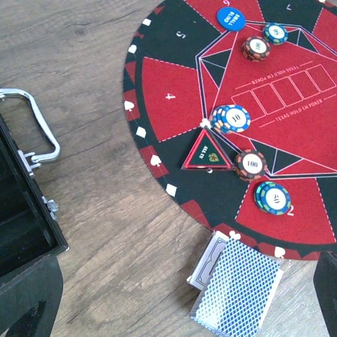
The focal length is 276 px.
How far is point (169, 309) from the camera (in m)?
0.29
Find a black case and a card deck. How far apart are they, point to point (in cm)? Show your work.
Black case: pixel (1, 211), depth ≈ 28.1 cm
Card deck: pixel (236, 291), depth ≈ 27.3 cm
Difference across the image ≈ 25.3 cm
Depth difference = 28.1 - 27.3 = 0.8 cm
Total distance = √(difference across the image² + depth difference²) = √(25.3² + 0.8²) = 25.3 cm
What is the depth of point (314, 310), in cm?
32.1
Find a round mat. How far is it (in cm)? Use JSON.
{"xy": [170, 97], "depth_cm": 37.7}
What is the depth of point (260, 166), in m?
0.35
